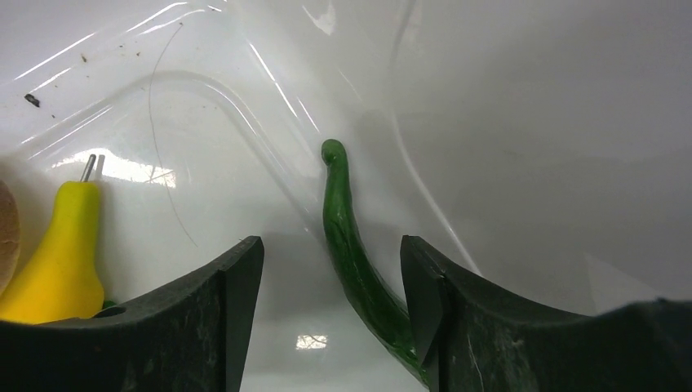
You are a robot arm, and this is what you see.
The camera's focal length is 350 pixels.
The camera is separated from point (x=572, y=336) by 4 centimetres.
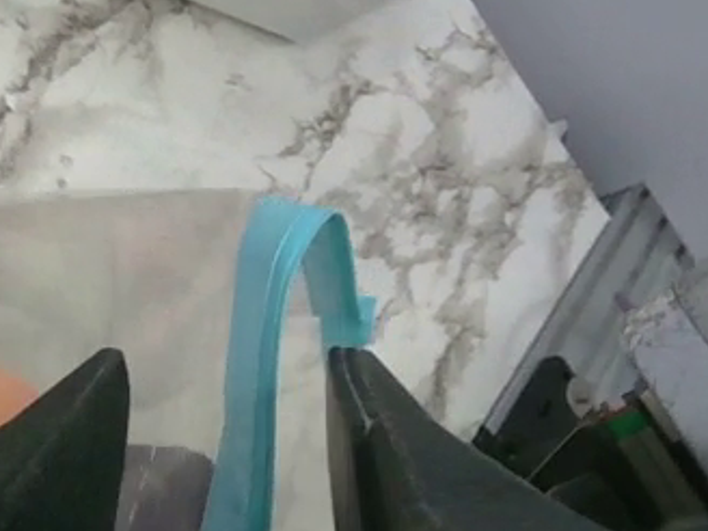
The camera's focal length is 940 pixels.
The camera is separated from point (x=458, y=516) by 8 centimetres.
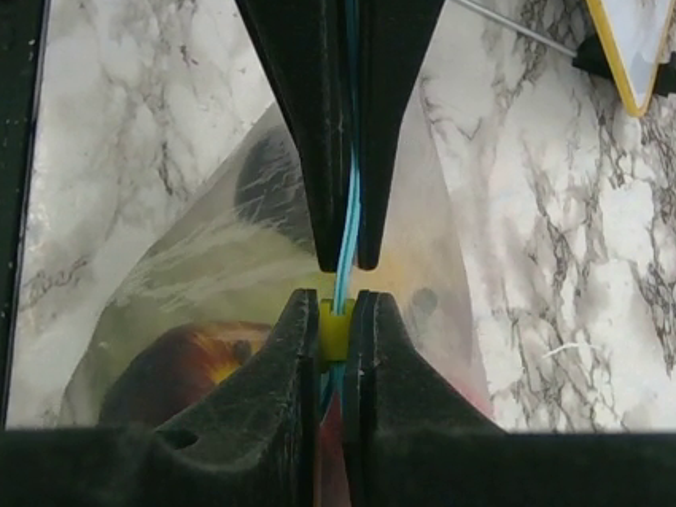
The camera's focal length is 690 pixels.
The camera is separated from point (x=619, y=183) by 44 centimetres.
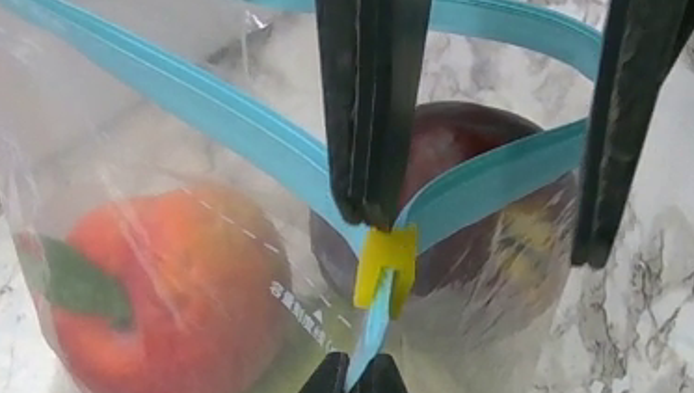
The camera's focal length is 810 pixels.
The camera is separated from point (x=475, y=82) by 48 centimetres.
